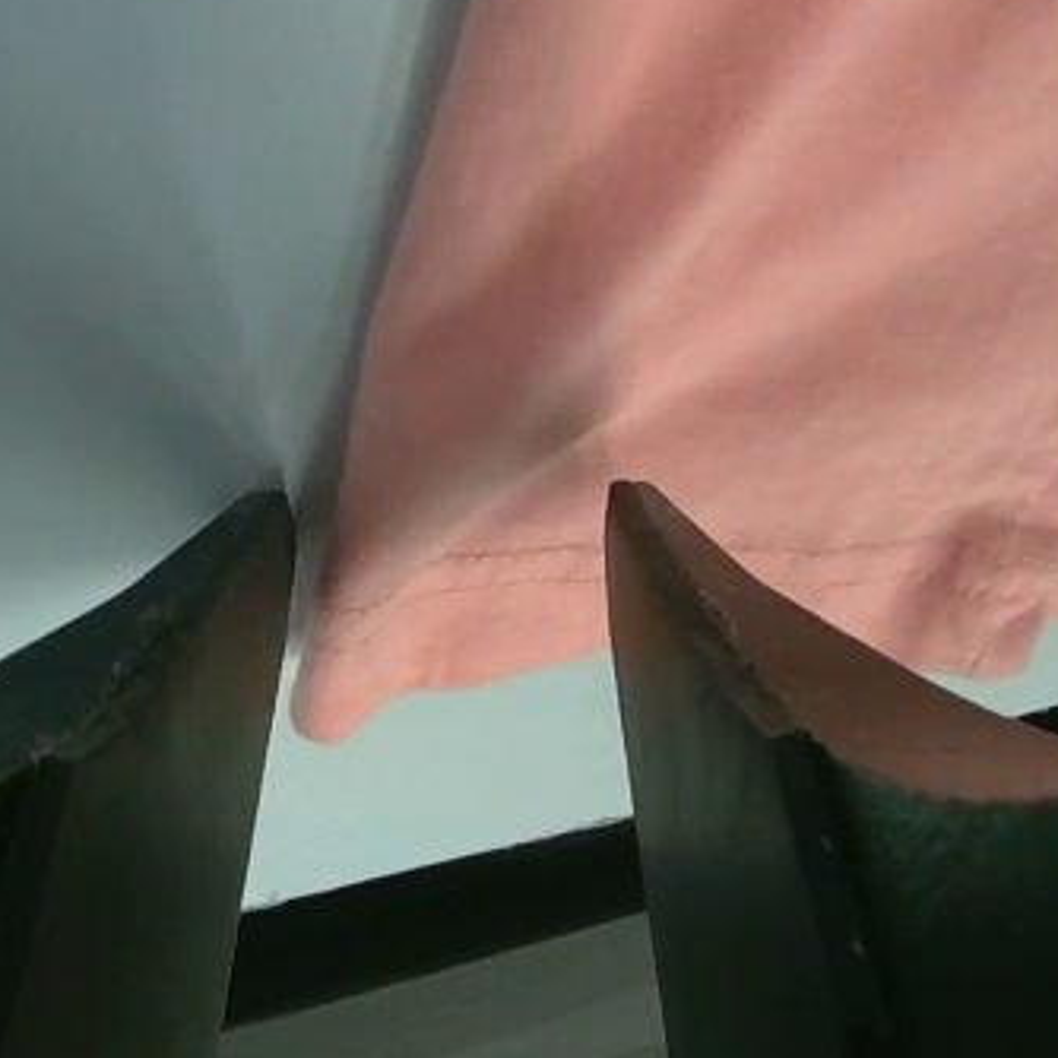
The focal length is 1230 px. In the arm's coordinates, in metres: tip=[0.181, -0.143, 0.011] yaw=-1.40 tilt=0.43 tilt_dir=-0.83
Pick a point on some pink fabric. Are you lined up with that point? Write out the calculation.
Pink fabric: pixel (936, 175)
Where the gripper would land: (430, 500)
Offset right in the image ≈ 0.065 m
Offset up in the image ≈ 0.031 m
Image right, in the arm's axes = (cos(yaw), sin(yaw)) = (cos(-1.40), sin(-1.40)) = (0.170, -0.985)
Image up, in the arm's axes = (-sin(yaw), cos(yaw)) = (0.985, 0.170)
Move = offset right * image right + offset up * image up = 0.065 * (0.170, -0.985) + 0.031 * (0.985, 0.170) = (0.042, -0.059) m
Target = tip + move = (0.181, -0.143) + (0.042, -0.059) = (0.223, -0.202) m
Distance to move = sqrt(0.042^2 + (-0.059)^2) = 0.072 m
Lined up (within 0.02 m)? 0.072 >= 0.02, so no
